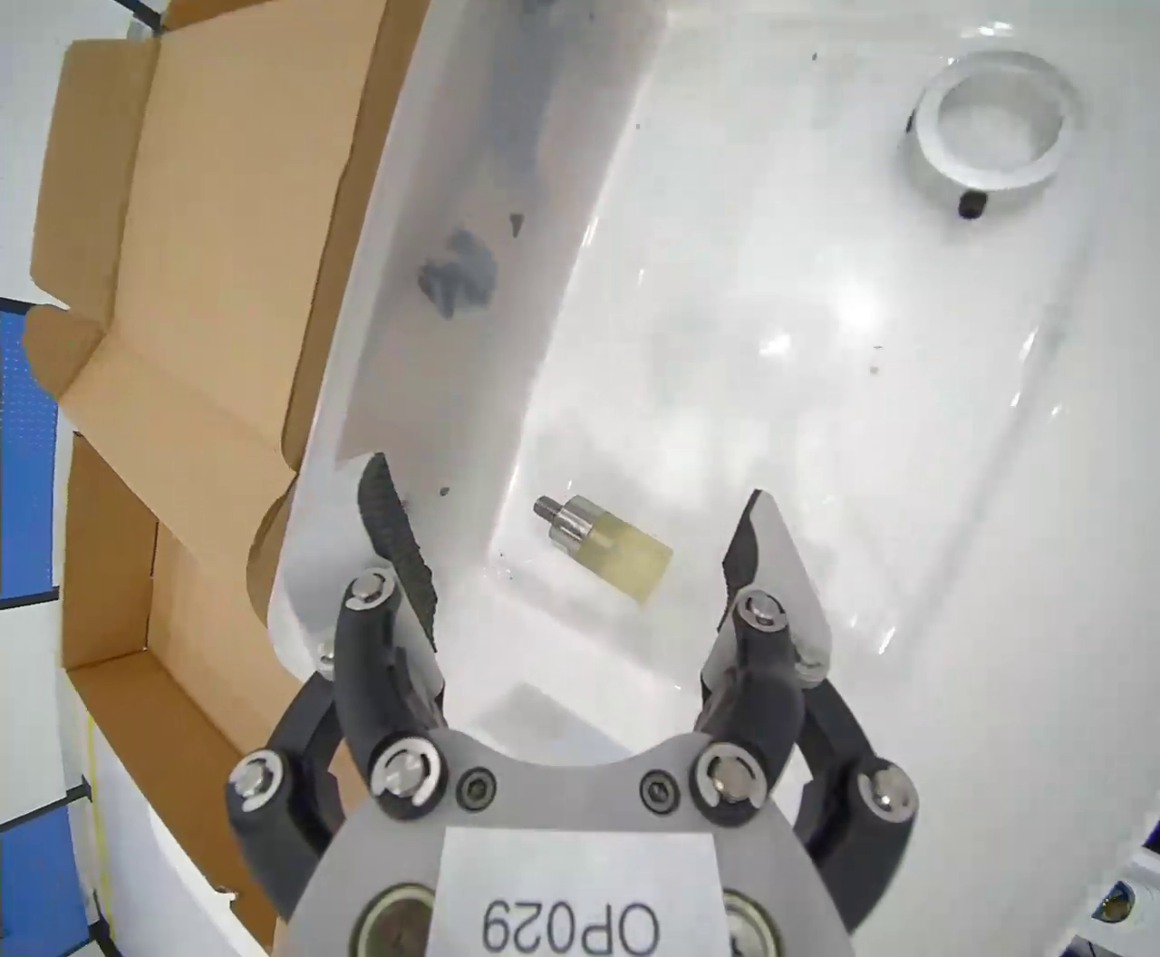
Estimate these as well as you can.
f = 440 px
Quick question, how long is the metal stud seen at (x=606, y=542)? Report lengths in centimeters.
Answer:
6.4
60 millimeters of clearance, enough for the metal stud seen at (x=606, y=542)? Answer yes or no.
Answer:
Yes.
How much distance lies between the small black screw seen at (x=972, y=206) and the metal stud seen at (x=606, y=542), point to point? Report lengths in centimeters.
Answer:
17.2
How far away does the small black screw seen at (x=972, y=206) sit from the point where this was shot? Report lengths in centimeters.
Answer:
13.1
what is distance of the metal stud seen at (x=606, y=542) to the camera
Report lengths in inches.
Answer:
7.2
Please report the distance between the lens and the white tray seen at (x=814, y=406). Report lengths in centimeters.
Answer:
15.9
